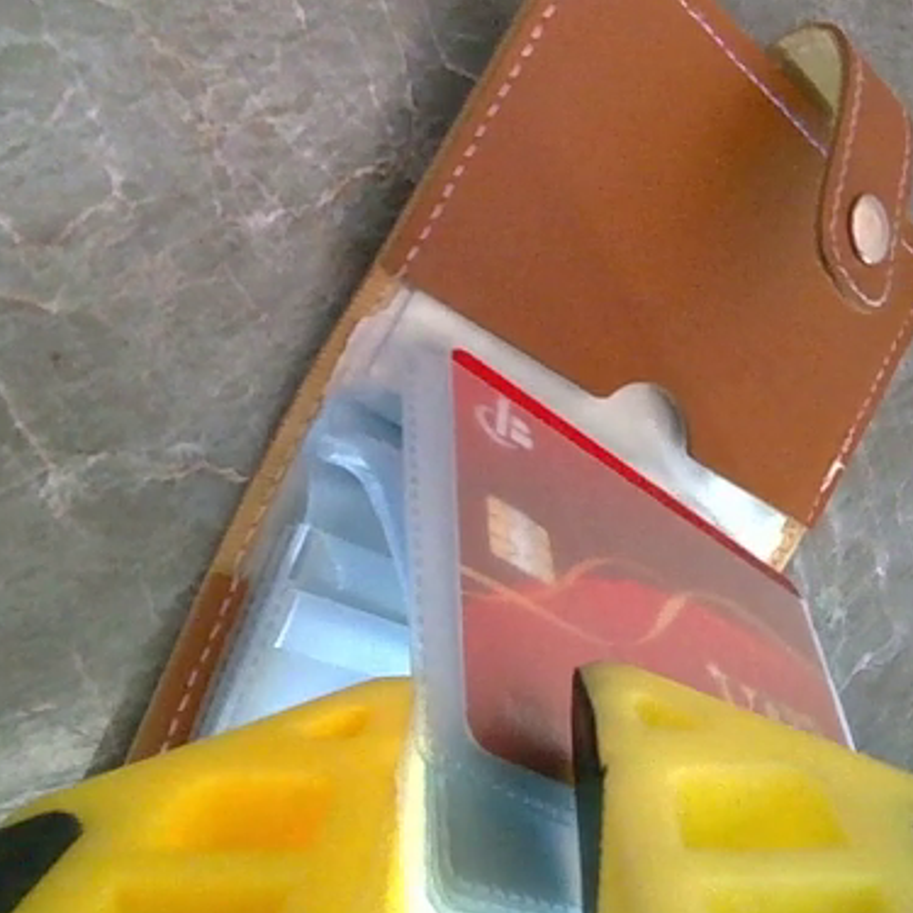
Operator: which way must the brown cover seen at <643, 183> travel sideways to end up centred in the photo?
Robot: left
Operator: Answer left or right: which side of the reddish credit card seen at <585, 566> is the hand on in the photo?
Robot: left
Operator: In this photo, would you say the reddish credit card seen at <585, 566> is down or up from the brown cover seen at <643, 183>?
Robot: down
